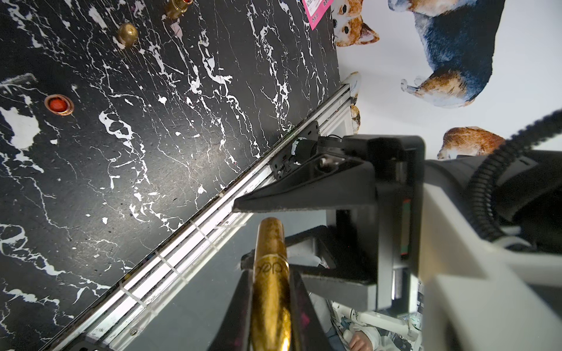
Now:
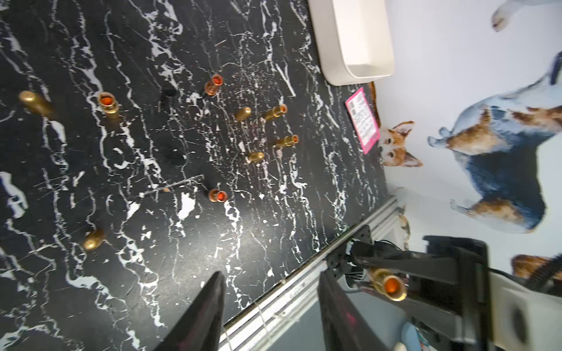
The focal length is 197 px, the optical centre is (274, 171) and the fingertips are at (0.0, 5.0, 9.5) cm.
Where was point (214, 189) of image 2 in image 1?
[52, 95]
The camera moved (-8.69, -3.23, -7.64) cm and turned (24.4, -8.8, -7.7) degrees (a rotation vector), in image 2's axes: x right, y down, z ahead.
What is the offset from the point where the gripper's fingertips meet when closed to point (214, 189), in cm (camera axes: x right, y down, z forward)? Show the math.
Same point in image 1: (52, 95)
Lens distortion: small
Corrected for the turn = (52, 95) rotated by (-24.4, 8.8, 7.7) degrees = (129, 165)
Shift in x = 129 - 214 = -85 px
Pixels from centre = 129 - 274 = -145 px
Depth = (focal length * move right - pixels from centre * move ahead) / shift = (197 * (-8.69) - (-145) * (-7.64)) / (-85) = (-1711.93 - 1107.8) / (-85) = -2819.73 / (-85) = 33.2 cm
Right of the camera: about -10.2 cm
Down from the camera: about 2.8 cm
Offset = (right, down, depth) - fingertips = (-10.2, 2.8, 33.2) - (0.0, 5.0, 9.5) = (-10.2, -2.2, 23.7) cm
Is that point where the fingertips would close? no
